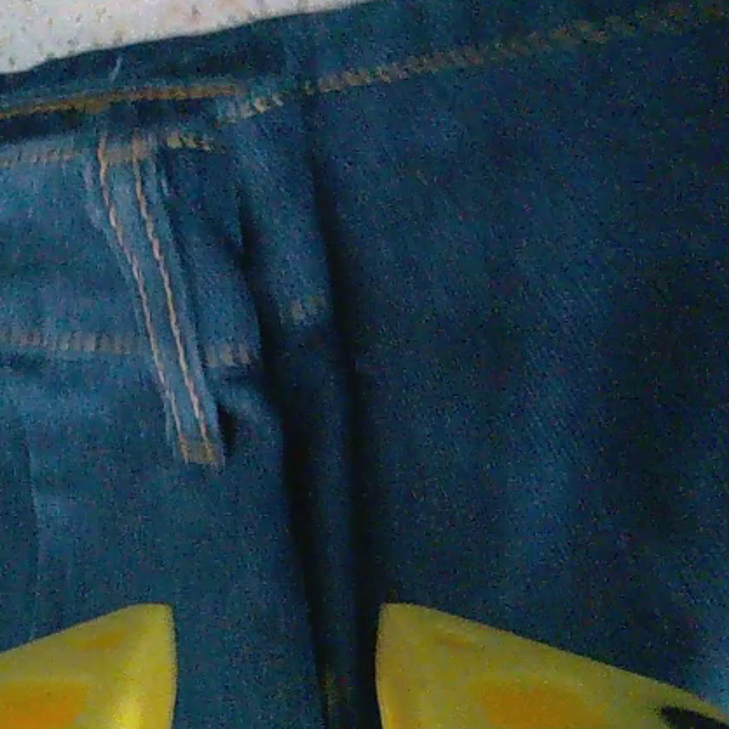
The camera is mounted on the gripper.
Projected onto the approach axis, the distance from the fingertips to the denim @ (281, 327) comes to 2.2 inches.
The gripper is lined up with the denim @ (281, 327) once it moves 0.1 inches to the right and 0.9 inches up.
